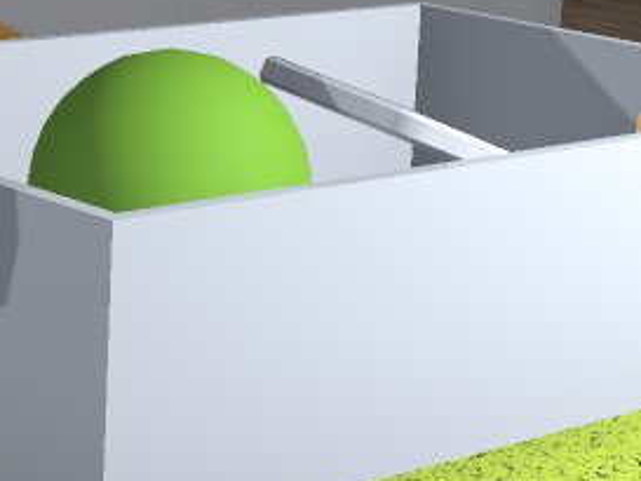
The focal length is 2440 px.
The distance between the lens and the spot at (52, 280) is 534 millimetres.
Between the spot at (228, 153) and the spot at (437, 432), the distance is 102 millimetres.
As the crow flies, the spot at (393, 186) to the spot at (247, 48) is 234 millimetres.
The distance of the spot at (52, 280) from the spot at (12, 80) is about 212 millimetres.
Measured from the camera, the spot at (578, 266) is 628 millimetres away.
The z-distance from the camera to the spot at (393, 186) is 573 millimetres.
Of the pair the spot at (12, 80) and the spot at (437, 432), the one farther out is the spot at (12, 80).
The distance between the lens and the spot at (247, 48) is 799 millimetres.
